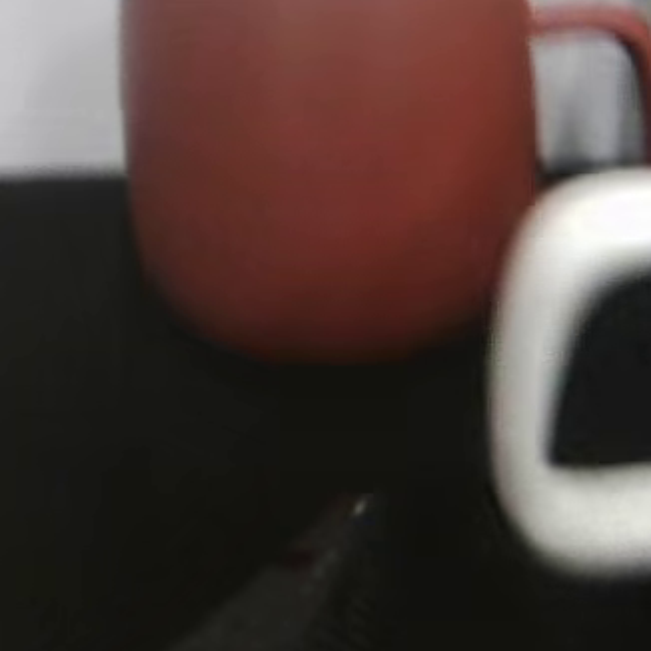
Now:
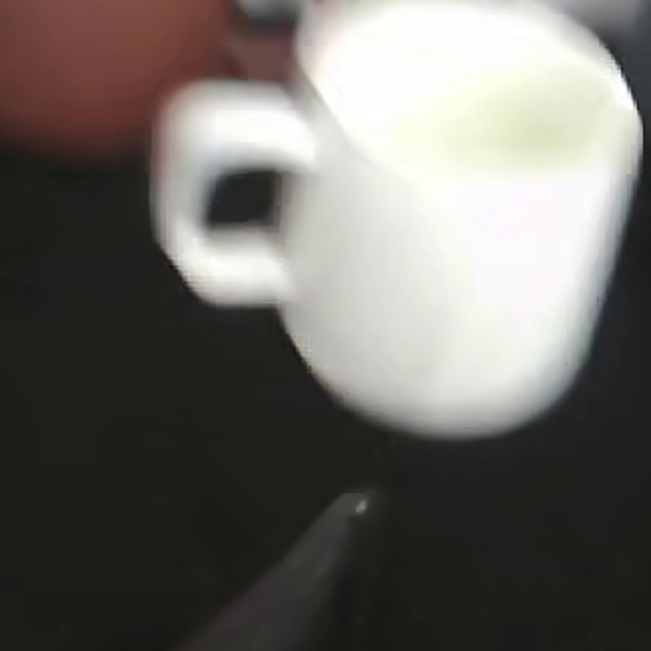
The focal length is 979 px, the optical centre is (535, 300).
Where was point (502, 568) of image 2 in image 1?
out of view
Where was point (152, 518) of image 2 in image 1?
out of view
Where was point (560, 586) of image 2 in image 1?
out of view
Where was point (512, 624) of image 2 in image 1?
out of view
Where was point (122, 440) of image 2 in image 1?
out of view
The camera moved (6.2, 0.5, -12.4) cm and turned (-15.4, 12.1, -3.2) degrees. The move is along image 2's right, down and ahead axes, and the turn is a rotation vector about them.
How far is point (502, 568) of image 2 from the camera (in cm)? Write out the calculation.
In image 1: out of view, so can't triangulate
Depth by eye ≈ 22.8 cm
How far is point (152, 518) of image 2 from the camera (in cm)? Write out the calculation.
In image 1: out of view, so can't triangulate
Depth by eye ≈ 22.2 cm
